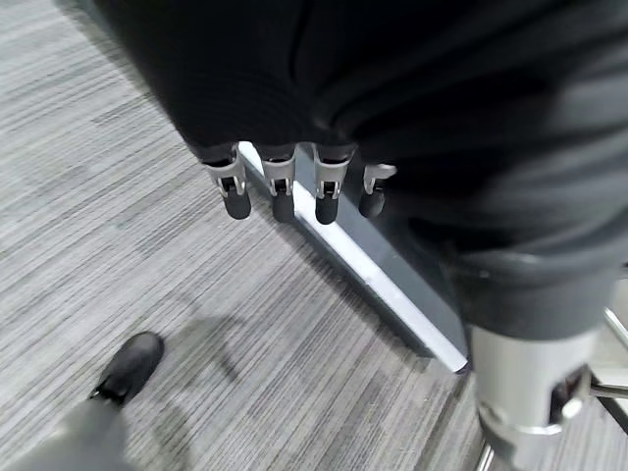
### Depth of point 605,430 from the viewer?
93.1 cm

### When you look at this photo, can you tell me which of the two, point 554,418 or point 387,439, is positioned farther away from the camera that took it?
Point 387,439

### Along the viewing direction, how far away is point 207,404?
54.9 cm

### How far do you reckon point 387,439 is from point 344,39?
76.3 cm

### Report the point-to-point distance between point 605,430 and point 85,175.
153.9 cm

